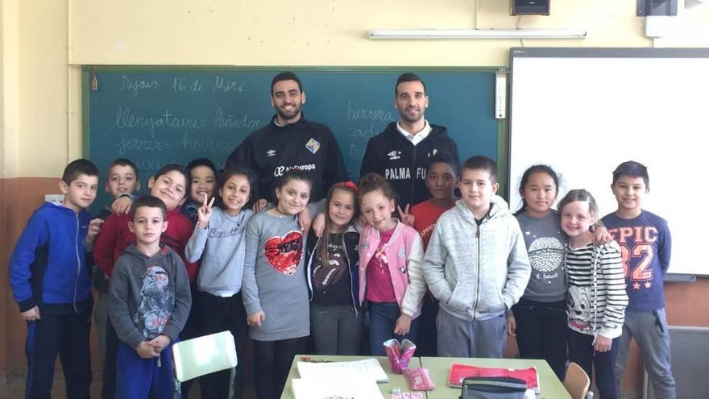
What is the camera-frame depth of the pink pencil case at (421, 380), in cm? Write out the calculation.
Edge pixels: (405, 371), (434, 389)
True span across the line of sight ≈ 11.3 cm
Span in the image = √((434 − 405)² + (389 − 371)²) = 34 px
Focal length ≈ 560 px
Depth = focal length × true span / span in the image = 560 × 11.3 / 34 = 186.1 cm
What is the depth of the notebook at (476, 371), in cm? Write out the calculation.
Edge pixels: (448, 375), (539, 381)
True span across the line of sight ≈ 31.6 cm
Span in the image = √((539 − 448)² + (381 − 375)²) = 91 px
Depth = focal length × true span / span in the image = 560 × 31.6 / 91 = 194.5 cm
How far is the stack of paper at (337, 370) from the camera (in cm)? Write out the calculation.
Edge pixels: (297, 366), (385, 371)
True span across the line of sight ≈ 30.4 cm
Span in the image = √((385 − 297)² + (371 − 366)²) = 88 px
Depth = focal length × true span / span in the image = 560 × 30.4 / 88 = 193.5 cm
